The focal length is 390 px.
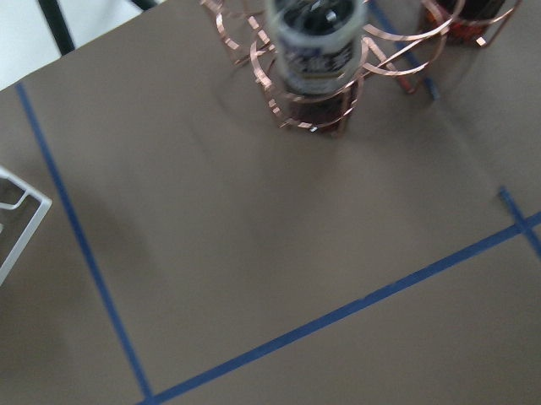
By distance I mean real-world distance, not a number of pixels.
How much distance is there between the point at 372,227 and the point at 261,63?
21.2 cm

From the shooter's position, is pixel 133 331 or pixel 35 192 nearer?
pixel 133 331

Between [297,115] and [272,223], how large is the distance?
0.11 meters

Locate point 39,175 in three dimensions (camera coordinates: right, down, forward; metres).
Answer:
(-0.263, -0.034, 0.447)

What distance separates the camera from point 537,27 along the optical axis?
15.52 inches

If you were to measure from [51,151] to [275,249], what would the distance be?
28.1 cm

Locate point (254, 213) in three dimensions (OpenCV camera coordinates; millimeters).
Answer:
(-17, 9, 407)

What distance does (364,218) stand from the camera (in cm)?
39.1

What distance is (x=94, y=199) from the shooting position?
0.43 m

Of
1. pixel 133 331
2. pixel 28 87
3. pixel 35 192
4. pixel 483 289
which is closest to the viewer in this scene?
pixel 483 289

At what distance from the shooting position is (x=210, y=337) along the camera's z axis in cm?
39.5

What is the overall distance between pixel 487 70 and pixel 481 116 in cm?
4.9

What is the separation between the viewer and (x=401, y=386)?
1.197ft

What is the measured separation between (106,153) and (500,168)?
41.0cm

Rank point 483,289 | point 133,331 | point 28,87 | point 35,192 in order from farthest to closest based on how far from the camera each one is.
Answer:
point 28,87 → point 35,192 → point 133,331 → point 483,289

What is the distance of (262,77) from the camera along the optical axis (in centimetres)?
42.1

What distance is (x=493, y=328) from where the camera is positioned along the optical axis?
1.181 ft

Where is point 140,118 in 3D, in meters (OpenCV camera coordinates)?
(-0.145, -0.097, 0.439)

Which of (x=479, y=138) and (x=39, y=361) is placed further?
(x=39, y=361)

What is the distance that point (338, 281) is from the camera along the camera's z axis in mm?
386

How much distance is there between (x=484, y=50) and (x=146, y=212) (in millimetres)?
389

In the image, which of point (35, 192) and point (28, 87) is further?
point (28, 87)

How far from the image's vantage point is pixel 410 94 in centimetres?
40.2
